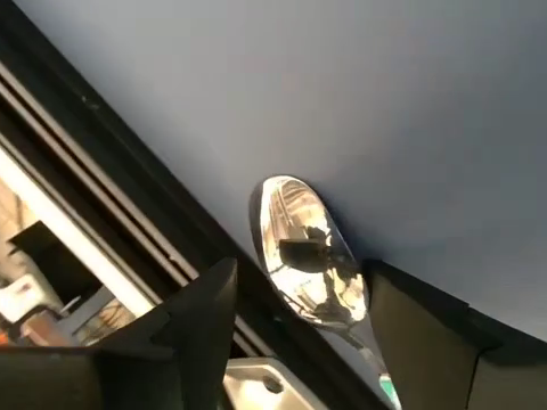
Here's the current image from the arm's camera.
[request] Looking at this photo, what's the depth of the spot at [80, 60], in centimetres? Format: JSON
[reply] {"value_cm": 12.0}
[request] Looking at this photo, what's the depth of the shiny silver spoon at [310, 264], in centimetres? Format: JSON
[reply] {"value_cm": 10.5}
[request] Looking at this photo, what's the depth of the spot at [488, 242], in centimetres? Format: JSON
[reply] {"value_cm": 7.7}
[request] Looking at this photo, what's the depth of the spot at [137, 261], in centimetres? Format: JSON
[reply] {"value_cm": 15.3}
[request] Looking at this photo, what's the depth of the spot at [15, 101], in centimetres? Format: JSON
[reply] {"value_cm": 13.3}
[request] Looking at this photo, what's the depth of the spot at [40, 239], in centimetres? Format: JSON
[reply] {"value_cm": 175.6}
